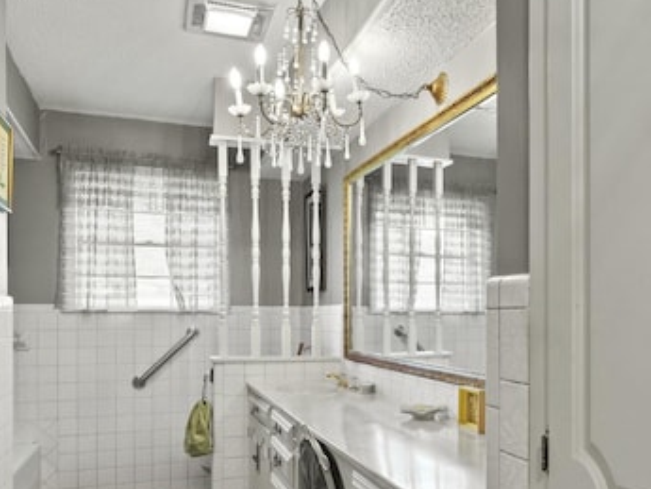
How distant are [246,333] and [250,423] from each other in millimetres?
1213

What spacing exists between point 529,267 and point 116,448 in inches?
155

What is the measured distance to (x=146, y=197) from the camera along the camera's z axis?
14.8ft

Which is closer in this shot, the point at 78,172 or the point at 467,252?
the point at 467,252

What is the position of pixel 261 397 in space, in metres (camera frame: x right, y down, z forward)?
(-0.32, 0.79, 3.18)

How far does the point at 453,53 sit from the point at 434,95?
0.61 feet

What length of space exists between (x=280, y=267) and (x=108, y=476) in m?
1.88

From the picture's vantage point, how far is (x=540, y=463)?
3.24ft

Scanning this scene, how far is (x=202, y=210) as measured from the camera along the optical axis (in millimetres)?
4581

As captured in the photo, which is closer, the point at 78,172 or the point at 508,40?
the point at 508,40

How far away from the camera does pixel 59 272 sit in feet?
14.2

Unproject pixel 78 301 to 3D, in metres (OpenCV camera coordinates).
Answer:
(-1.64, 0.39, 4.32)

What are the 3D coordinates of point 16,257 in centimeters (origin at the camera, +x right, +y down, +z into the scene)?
(-201, 10, 429)

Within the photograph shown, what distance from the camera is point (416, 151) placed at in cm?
289

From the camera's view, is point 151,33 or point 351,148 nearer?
point 151,33

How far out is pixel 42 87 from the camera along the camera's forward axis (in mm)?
4095

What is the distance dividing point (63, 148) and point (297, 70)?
99.8 inches

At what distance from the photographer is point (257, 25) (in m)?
3.10

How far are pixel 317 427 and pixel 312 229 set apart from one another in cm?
230

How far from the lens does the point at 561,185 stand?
0.96 meters

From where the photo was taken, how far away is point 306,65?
3.26 metres

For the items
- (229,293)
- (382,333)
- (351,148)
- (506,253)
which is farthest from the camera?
(229,293)

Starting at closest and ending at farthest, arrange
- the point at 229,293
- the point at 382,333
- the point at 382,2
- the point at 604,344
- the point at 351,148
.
the point at 604,344
the point at 382,2
the point at 382,333
the point at 351,148
the point at 229,293
